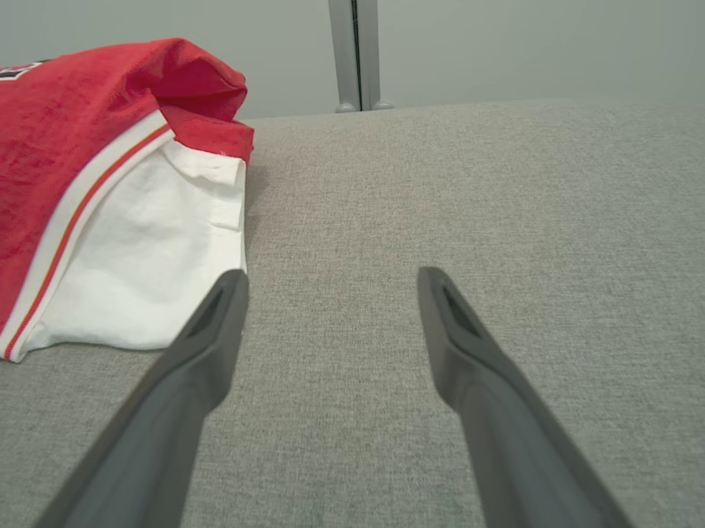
**How far is pixel (360, 95) from me, looking through this camera?
1: 0.26 meters 2: 0.76 meters 3: 0.15 meters 4: 0.45 meters**
2

**Pixel (661, 141) vs pixel (461, 95), which is nearer the lens?
1: pixel (461, 95) 2: pixel (661, 141)**
2

**Say how far pixel (461, 95) is from pixel (12, 189).
1: 0.70 meters 2: 0.44 meters**
1

**Which has the larger depth value, pixel (661, 201) or pixel (16, 358)?
1: pixel (661, 201) 2: pixel (16, 358)**
1

**At what distance from the camera does pixel (12, 189) appear?
1: 0.10 meters 2: 0.21 meters**
2

**I'd like the distance from the camera to pixel (588, 194).
1: 0.45 meters 2: 0.72 meters 3: 0.28 meters 4: 1.15 meters**
3

**Not the pixel distance, the real one: how far is pixel (360, 95) from pixel (16, 358)?
1: 0.16 meters 2: 0.68 meters 3: 1.41 meters 4: 0.33 meters**
2

